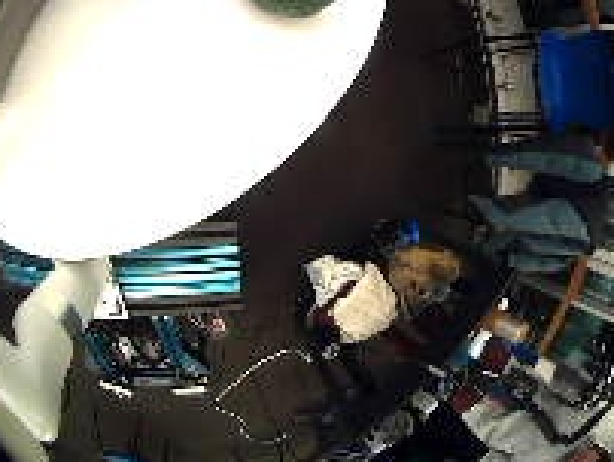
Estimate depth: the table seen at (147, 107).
230mm
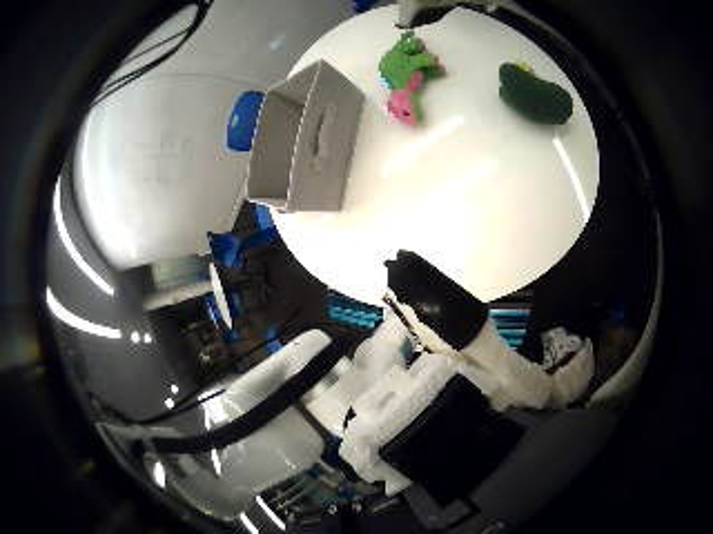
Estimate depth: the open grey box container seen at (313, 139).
272mm
